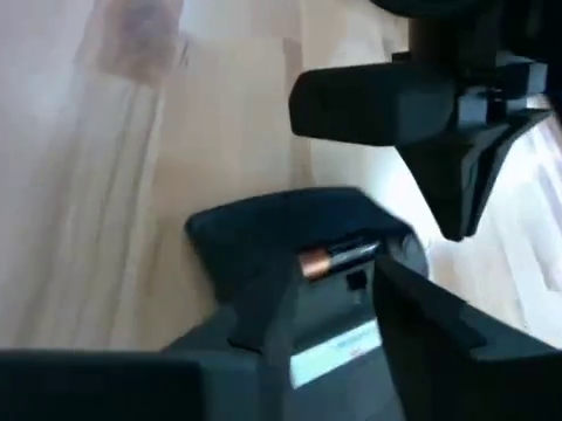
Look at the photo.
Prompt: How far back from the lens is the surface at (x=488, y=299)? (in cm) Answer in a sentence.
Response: The estimated depth of the surface at (x=488, y=299) from the camera is 27.0 centimetres.

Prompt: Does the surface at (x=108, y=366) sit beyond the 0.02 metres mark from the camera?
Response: Yes

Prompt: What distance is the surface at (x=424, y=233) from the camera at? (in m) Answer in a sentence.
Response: Measured from the camera, the surface at (x=424, y=233) is 0.270 metres away.

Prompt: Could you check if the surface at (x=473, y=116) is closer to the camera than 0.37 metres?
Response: Yes

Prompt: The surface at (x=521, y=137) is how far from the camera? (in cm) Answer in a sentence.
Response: The surface at (x=521, y=137) lies at roughly 42.5 centimetres from the camera.

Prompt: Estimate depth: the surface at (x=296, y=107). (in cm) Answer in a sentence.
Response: Along the camera's viewing axis, the surface at (x=296, y=107) is 16.4 centimetres out.

